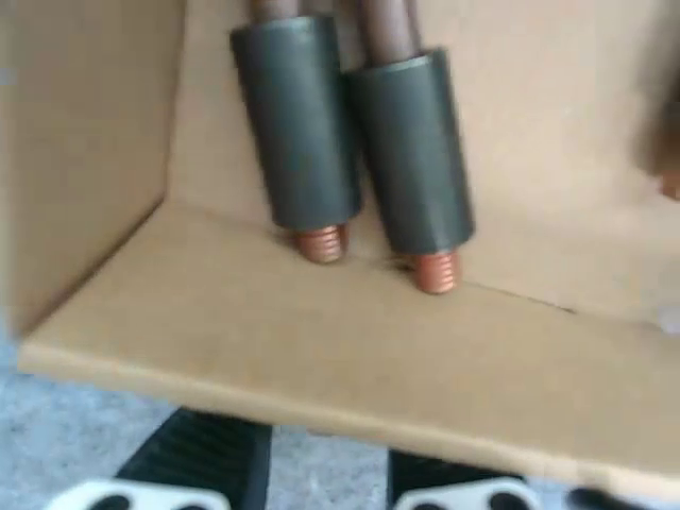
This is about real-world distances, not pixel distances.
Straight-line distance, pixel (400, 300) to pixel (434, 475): 3.0 cm.
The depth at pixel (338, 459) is 13.5 cm.
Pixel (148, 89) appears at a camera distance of 7.7 cm.
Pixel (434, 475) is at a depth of 7.8 cm.
